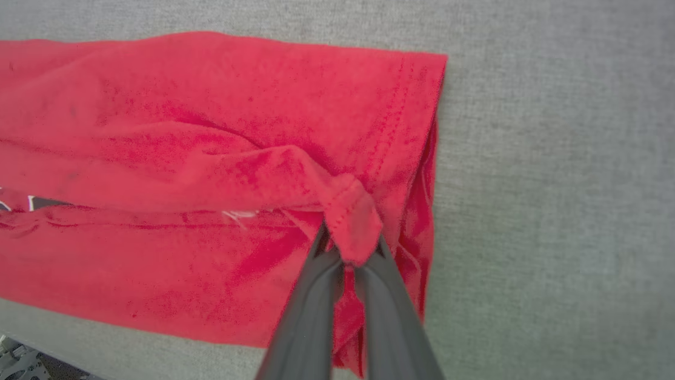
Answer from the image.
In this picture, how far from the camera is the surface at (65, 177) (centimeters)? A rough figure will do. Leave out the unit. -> 15
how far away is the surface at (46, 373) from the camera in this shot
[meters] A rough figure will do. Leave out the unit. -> 0.37
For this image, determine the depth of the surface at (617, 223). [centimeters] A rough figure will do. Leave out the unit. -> 11
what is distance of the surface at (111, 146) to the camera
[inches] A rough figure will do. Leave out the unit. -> 6
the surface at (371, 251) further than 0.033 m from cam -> yes
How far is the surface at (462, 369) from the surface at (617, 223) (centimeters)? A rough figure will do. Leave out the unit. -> 9
